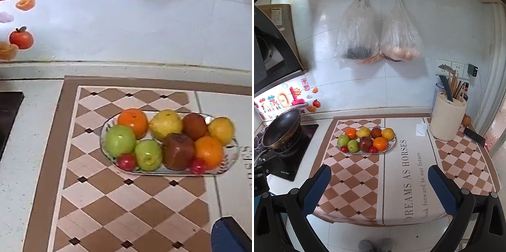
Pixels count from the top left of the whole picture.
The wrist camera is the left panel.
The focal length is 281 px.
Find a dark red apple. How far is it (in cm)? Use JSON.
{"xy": [179, 150], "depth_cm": 47.6}
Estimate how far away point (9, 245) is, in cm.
43.4
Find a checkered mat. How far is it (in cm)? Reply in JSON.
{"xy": [121, 238], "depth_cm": 44.1}
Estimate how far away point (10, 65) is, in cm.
70.3
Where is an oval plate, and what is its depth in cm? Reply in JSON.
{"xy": [229, 156], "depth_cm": 51.7}
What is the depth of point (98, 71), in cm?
70.1
